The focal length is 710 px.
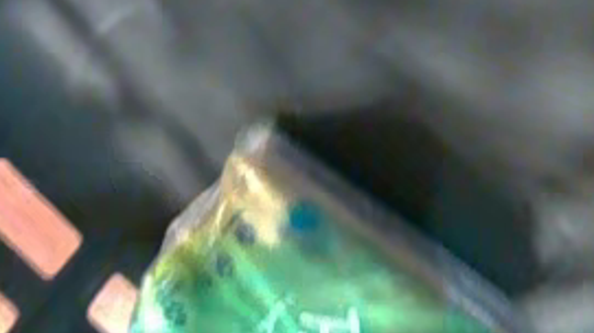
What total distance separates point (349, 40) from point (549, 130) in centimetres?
4.1

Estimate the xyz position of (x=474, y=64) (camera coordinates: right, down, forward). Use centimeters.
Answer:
(3.2, -1.9, 12.9)

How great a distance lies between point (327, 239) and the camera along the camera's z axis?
0.417ft

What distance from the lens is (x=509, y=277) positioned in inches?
5.97

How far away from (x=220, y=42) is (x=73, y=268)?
58mm

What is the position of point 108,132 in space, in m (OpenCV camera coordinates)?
(-0.042, -0.008, 0.160)

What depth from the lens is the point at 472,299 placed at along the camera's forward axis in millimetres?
139

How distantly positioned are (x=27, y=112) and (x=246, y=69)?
0.051 metres

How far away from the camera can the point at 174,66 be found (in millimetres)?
147

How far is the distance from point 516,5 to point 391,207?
0.048 m

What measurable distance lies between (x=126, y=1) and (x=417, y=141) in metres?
0.064

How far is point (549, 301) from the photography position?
152 millimetres

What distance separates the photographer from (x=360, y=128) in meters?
0.143

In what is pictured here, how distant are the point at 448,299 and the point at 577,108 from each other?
0.042m

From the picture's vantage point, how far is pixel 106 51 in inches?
5.89

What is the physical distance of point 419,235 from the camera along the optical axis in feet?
0.485

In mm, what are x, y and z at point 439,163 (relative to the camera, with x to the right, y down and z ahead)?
(28, -1, 142)

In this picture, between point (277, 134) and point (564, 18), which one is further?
point (277, 134)

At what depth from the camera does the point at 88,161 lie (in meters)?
0.162

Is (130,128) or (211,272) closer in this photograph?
(211,272)

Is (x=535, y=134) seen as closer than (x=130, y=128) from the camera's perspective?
Yes
